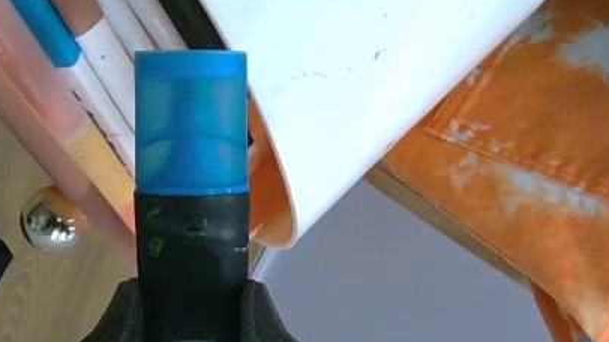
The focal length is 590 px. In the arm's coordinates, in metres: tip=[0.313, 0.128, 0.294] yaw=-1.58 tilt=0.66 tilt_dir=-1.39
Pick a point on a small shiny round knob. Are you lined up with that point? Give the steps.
Small shiny round knob: at (54, 225)
Where the gripper would land if lowered vertically: (199, 292)
Error right in the picture ~ -0.012 m
Error up in the picture ~ -0.021 m, after correcting for the viewing angle (in raw pixels, the point is above the landing spot)
Picture right, in the arm's axes = (cos(yaw), sin(yaw)) = (cos(-1.58), sin(-1.58)) = (-0.009, -1.000)
Picture up, in the arm's axes = (-sin(yaw), cos(yaw)) = (1.000, -0.009)
Move = error right * picture right + error up * picture up = -0.012 * (-0.009, -1.000) + (-0.021) * (1.000, -0.009) = (-0.021, 0.012) m
New position = tip + move = (0.313, 0.128) + (-0.021, 0.012) = (0.292, 0.140) m
Distance to move = sqrt((-0.021)**2 + 0.012**2) = 0.024 m
Lined up (within 0.02 m)? 0.024 >= 0.02, so no
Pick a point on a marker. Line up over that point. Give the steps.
Marker: at (191, 132)
Where the gripper would land if lowered vertically: (199, 292)
Error right in the picture ~ 0.008 m
Error up in the picture ~ 0.040 m
Picture right, in the arm's axes = (cos(yaw), sin(yaw)) = (cos(-1.58), sin(-1.58)) = (-0.009, -1.000)
Picture up, in the arm's axes = (-sin(yaw), cos(yaw)) = (1.000, -0.009)
Move = error right * picture right + error up * picture up = 0.008 * (-0.009, -1.000) + 0.040 * (1.000, -0.009) = (0.040, -0.008) m
New position = tip + move = (0.313, 0.128) + (0.040, -0.008) = (0.353, 0.120) m
Distance to move = sqrt(0.040**2 + (-0.008)**2) = 0.041 m
Lined up already (within 0.02 m)? 0.041 >= 0.02, so no
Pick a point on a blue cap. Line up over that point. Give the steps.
Blue cap: at (191, 92)
Where the gripper would land if lowered vertically: (199, 292)
Error right in the picture ~ 0.011 m
Error up in the picture ~ 0.047 m
Picture right, in the arm's axes = (cos(yaw), sin(yaw)) = (cos(-1.58), sin(-1.58)) = (-0.009, -1.000)
Picture up, in the arm's axes = (-sin(yaw), cos(yaw)) = (1.000, -0.009)
Move = error right * picture right + error up * picture up = 0.011 * (-0.009, -1.000) + 0.047 * (1.000, -0.009) = (0.047, -0.011) m
New position = tip + move = (0.313, 0.128) + (0.047, -0.011) = (0.360, 0.117) m
Distance to move = sqrt(0.047**2 + (-0.011)**2) = 0.048 m
Lined up already (within 0.02 m)? 0.048 >= 0.02, so no
